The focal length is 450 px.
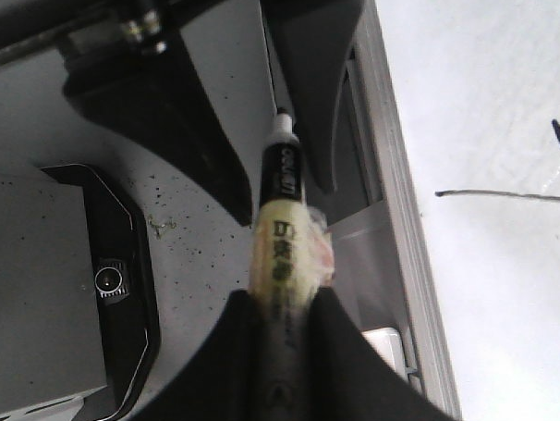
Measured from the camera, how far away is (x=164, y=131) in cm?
11.7

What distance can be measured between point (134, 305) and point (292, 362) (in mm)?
865

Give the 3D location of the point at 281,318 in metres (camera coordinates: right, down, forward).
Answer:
(0.000, 0.025, 0.105)

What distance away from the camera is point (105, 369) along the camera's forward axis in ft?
2.64

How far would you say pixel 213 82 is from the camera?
3.801 feet

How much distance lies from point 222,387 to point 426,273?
0.744 feet

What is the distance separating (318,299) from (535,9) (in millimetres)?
222

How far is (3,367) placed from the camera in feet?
1.84

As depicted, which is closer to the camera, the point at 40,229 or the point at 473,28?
the point at 473,28

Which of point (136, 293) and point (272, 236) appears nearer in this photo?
point (272, 236)

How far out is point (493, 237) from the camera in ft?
0.83

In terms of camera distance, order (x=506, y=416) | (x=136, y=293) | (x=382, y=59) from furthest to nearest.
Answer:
(x=136, y=293) → (x=382, y=59) → (x=506, y=416)

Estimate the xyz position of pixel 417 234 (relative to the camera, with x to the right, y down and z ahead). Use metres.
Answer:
(0.085, 0.015, 0.281)

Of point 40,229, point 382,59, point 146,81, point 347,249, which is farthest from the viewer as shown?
point 40,229

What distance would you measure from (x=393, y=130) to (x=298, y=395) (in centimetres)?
22.9

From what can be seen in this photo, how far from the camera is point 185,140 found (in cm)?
12.1

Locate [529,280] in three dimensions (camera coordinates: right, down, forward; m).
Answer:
(0.132, 0.037, 0.242)

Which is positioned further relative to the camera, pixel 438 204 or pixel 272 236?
pixel 438 204

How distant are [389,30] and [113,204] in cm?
75.9

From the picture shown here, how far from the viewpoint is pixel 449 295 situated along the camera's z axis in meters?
0.27

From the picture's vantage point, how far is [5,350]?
0.57 metres

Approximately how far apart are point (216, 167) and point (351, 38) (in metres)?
0.05

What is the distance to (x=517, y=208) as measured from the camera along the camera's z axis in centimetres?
24.6
